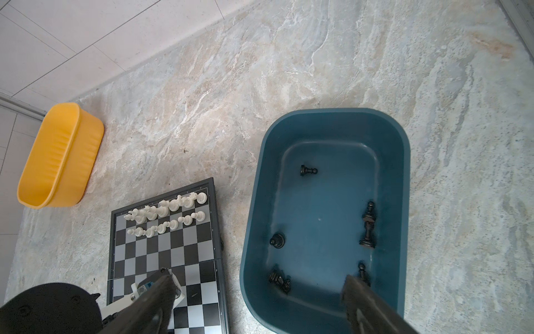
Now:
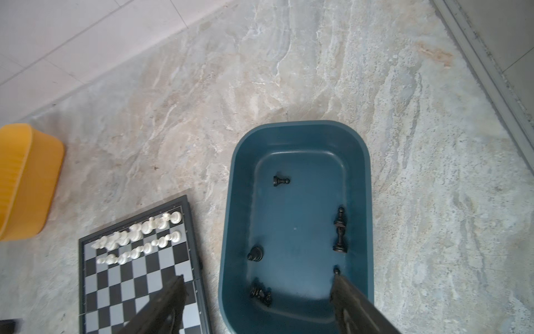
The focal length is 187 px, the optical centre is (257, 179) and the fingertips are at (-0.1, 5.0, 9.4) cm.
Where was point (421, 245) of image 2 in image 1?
[460, 249]
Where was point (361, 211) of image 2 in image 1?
[395, 206]
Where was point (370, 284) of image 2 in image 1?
[401, 283]
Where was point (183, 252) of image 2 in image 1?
[206, 232]
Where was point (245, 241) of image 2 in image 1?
[267, 227]
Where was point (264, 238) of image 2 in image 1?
[287, 226]
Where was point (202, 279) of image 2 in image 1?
[223, 259]
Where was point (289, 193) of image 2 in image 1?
[316, 183]
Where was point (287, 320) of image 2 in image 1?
[305, 309]
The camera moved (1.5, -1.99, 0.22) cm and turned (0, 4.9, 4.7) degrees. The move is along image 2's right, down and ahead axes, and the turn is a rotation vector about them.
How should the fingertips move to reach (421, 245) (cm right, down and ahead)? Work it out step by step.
Match in image 1: (460, 249)
Lens distortion: small
Corrected for the turn = (460, 249) rotated by (0, -4.9, -4.7) degrees = (433, 228)
Disparity in y = 228 - 245 = -17 px
Pixels from centre = 228 - 179 = 49 px
Depth = (focal length · move down - pixels from centre · move ahead) / disparity = (187 · (-1.99) - 49 · 0.22) / (-17) = (-372.13 - 10.78) / (-17) = -382.91 / (-17) = 22.5 cm
Right of the camera ≈ 19.9 cm
Down from the camera ≈ 7.3 cm
Offset = (right, down, depth) - fingertips = (19.9, 7.3, 22.5) - (-0.1, 5.0, 9.4) = (20.0, 2.3, 13.1) cm
Between the fingers? no
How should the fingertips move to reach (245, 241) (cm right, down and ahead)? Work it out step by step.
Match in image 1: (267, 227)
Lens distortion: small, but non-square pixels can throw off triangulation
Depth by eye ≈ 27.8 cm
Right of the camera ≈ -1.8 cm
Down from the camera ≈ 8.5 cm
Offset = (right, down, depth) - fingertips = (-1.8, 8.5, 27.8) - (-0.1, 5.0, 9.4) = (-1.7, 3.5, 18.4) cm
Between the fingers? no
